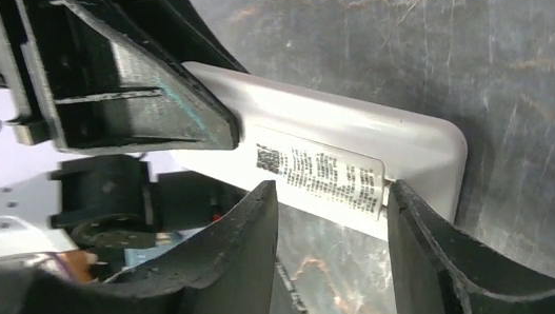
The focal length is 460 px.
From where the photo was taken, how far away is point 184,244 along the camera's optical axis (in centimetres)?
9.7

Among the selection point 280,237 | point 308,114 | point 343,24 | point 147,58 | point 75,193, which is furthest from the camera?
point 75,193

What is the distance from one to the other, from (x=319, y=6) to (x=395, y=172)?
0.444ft

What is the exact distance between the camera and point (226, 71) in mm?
185

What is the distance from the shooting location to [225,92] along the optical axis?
0.18 m

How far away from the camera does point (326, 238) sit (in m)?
0.27

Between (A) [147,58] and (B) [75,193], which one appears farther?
(B) [75,193]

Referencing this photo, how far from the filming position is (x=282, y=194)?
17.9cm

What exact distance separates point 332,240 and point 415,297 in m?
0.17

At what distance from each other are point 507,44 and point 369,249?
0.12 metres

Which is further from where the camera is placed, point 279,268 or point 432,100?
point 279,268

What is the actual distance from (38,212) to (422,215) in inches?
15.73

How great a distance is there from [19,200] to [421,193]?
39.3cm

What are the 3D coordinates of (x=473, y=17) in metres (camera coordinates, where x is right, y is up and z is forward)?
(0.064, 0.046, 0.140)

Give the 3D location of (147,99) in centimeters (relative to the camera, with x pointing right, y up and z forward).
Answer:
(-5.2, 2.4, 19.2)

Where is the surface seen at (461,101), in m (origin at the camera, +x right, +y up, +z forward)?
(0.063, 0.019, 0.149)

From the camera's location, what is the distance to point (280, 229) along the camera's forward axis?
1.120ft

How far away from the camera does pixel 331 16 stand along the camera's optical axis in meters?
0.24

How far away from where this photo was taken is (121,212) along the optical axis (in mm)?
431

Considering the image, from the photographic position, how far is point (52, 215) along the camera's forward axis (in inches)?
16.69

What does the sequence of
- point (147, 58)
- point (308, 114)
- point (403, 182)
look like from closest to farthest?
point (403, 182) < point (308, 114) < point (147, 58)

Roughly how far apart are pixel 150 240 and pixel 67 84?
285mm

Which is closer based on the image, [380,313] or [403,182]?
[403,182]
